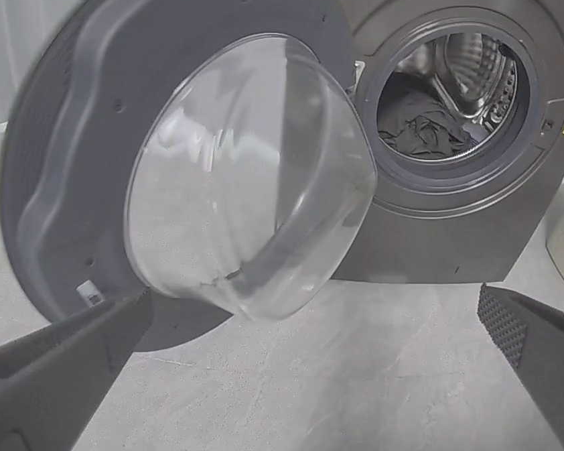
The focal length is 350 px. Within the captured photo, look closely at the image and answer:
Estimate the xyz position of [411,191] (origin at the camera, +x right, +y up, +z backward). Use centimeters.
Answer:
(24.7, 5.8, -64.2)

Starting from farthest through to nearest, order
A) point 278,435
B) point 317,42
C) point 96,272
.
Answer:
point 278,435 > point 317,42 > point 96,272

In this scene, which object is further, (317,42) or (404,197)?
(404,197)

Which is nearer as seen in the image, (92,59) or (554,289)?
(92,59)

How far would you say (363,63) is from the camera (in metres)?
0.479

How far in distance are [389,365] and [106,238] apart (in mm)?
631

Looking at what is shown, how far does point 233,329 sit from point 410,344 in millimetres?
373

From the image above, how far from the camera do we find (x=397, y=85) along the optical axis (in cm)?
71.2

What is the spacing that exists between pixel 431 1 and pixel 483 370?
73.2cm

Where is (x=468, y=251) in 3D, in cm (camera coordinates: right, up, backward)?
(41.8, -7.7, -74.6)

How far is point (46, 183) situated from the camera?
20.6 centimetres

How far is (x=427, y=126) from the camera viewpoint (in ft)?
2.215

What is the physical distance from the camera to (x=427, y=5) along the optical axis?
40.3cm

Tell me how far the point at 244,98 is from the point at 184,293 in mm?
189

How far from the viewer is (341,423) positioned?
622mm

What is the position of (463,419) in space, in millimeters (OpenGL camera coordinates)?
(332, -395, -615)

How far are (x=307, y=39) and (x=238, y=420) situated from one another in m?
0.627

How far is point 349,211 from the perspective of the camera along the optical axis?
395mm

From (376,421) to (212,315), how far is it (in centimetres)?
40.2

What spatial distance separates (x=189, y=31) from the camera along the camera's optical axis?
0.209m

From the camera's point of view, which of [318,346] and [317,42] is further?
[318,346]

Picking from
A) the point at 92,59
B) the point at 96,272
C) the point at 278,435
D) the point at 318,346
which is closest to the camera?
the point at 92,59

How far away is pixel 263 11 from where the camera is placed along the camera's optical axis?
0.249 metres
